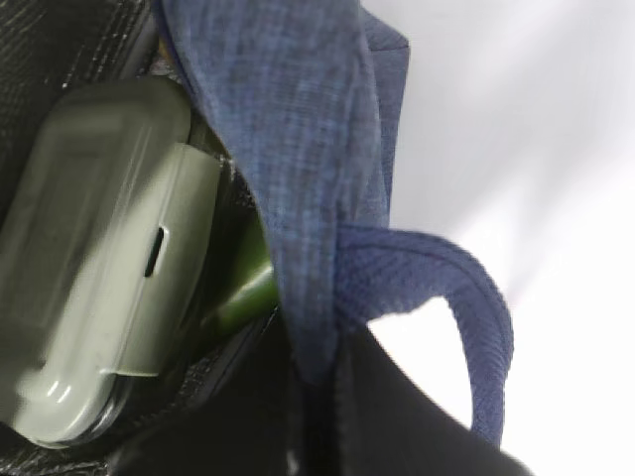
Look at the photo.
checking depth order, the surface at 427,211 or the surface at 375,393 nearer the camera?
The nearer one is the surface at 375,393.
If you stretched a string from the surface at 565,298 straight to the surface at 512,196, how long would it be in centimetres?
Around 5.6cm.
Find the distance between the surface at 532,44 and the camera. I need it in centimetres.
I'd say 23.4cm.
Can you estimate how far the surface at 532,44 is from the surface at 523,319 in centimetres?
13.5cm
Could you estimate how far the surface at 512,196 is from the camera in centimetres?
Maybe 24.3cm.
Camera distance of the surface at 561,251 in centimetres?
Around 24.0cm.
Give the depth of the surface at 523,319 relative to the camera. I need it in centimetres.
It's about 24.6cm away.
